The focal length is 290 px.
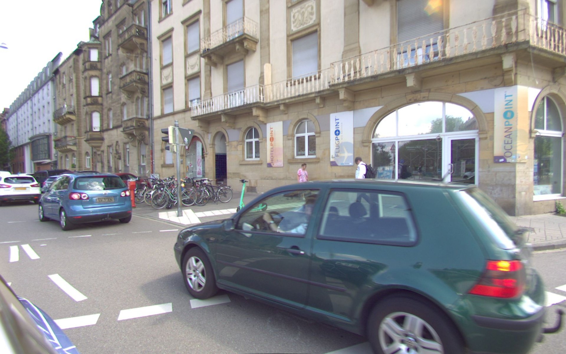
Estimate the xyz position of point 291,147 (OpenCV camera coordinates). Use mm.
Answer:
(635, -1365, 14265)

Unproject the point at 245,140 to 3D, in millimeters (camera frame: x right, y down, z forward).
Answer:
(-1890, -1950, 16781)

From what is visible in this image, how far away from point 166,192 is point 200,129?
26.3 ft

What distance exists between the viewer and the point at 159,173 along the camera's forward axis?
23177 mm

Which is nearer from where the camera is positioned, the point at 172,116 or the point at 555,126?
the point at 555,126

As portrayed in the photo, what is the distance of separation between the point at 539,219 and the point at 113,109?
110 ft

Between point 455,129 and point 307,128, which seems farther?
point 307,128

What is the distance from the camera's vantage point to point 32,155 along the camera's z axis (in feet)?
169

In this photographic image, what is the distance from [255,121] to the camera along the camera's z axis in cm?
1584

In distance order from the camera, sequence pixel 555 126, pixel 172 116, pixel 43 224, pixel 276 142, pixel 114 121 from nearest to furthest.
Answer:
1. pixel 43 224
2. pixel 555 126
3. pixel 276 142
4. pixel 172 116
5. pixel 114 121

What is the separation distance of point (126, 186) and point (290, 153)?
26.0 ft

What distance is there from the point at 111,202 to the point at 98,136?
27.8m

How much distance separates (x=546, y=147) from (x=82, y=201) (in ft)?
50.4

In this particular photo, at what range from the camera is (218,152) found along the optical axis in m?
18.9

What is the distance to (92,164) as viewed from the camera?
3357 cm

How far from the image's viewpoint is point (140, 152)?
2590 cm

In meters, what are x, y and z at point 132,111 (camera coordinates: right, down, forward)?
(-13.09, -5.61, 26.32)

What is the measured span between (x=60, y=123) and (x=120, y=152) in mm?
18025

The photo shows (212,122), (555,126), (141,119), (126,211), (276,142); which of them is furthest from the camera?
(141,119)

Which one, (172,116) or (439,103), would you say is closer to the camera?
(439,103)

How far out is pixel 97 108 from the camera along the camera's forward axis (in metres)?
31.1

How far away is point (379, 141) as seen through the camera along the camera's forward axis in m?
11.6

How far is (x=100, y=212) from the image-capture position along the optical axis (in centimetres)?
762
